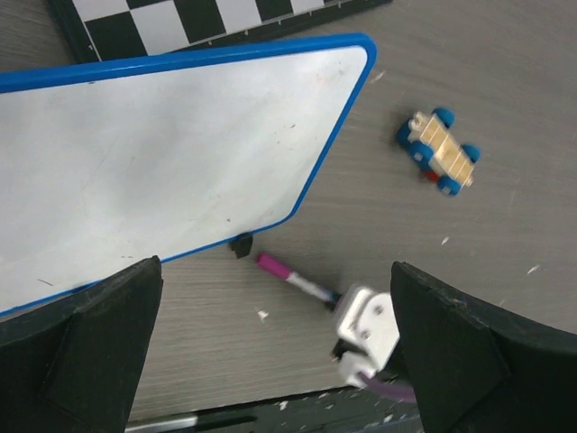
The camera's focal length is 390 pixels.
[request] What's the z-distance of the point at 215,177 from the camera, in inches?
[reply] 10.1 in, roughly.
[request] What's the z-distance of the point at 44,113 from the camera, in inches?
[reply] 6.1 in, roughly.
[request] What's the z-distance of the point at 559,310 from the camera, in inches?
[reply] 28.3 in, roughly.
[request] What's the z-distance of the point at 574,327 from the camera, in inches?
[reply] 29.7 in, roughly.
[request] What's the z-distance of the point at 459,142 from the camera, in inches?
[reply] 20.6 in, roughly.
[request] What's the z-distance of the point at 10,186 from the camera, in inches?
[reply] 7.1 in, roughly.
